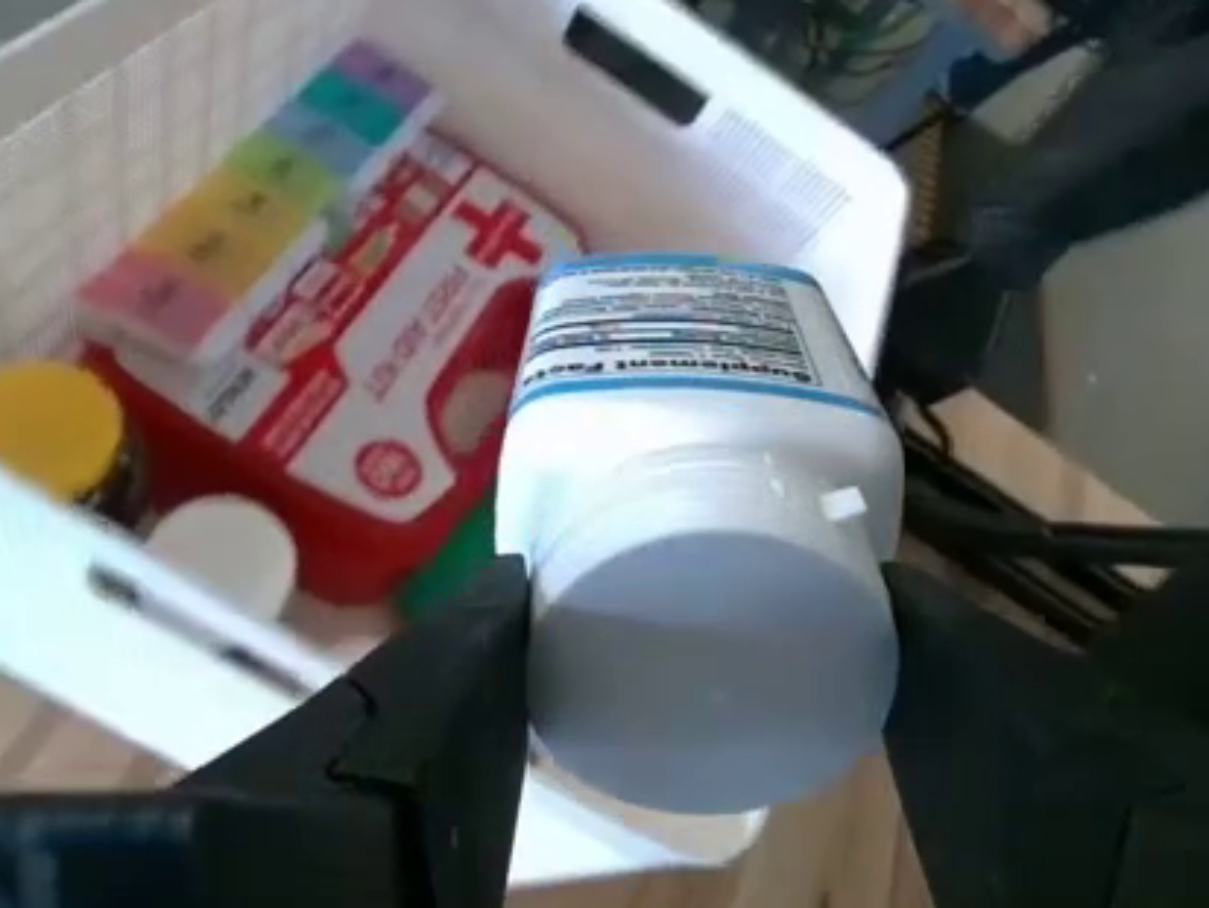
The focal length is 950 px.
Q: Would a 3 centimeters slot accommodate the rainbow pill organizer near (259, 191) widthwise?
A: Nope.
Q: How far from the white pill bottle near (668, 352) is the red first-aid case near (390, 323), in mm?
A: 354 millimeters.
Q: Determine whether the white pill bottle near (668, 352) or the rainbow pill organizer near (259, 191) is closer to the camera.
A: The white pill bottle.
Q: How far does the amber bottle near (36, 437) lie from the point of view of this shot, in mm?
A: 302 millimeters.
